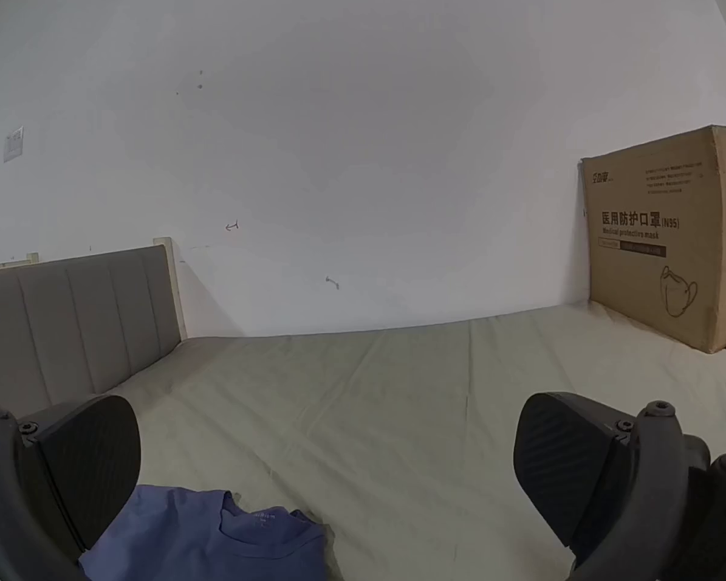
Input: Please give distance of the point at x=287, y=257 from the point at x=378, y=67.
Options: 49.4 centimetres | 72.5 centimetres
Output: 72.5 centimetres
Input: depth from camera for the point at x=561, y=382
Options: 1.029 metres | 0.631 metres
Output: 0.631 metres
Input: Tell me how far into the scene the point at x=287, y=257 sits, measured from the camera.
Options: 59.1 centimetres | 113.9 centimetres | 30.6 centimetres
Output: 113.9 centimetres
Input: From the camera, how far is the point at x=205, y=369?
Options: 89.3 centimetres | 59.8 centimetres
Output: 89.3 centimetres
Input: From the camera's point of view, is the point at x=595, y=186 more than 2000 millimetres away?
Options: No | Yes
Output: No
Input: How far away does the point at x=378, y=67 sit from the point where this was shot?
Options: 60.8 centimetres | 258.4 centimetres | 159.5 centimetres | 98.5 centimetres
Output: 98.5 centimetres
